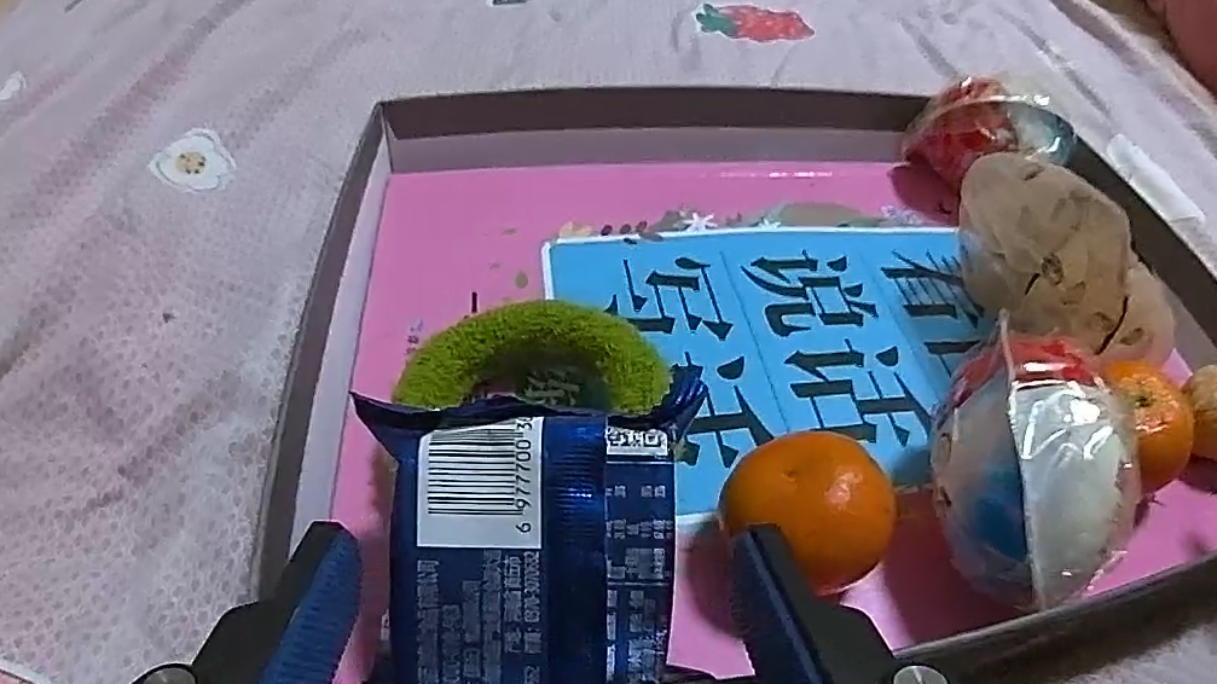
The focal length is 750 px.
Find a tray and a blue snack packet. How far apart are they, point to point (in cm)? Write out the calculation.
Tray: pixel (323, 336), depth: about 19.1 cm
Blue snack packet: pixel (534, 554), depth: about 12.4 cm
Difference across the image: about 6.9 cm
Depth difference = 19.1 - 12.4 = 6.7 cm
Distance = sqrt(difference across the image^2 + depth difference^2) = sqrt(6.9^2 + 6.7^2) = 9.6 cm
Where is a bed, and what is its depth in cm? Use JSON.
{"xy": [21, 239], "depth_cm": 24.0}
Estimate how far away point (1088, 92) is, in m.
0.374
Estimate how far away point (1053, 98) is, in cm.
36.2
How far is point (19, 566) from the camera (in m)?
0.159
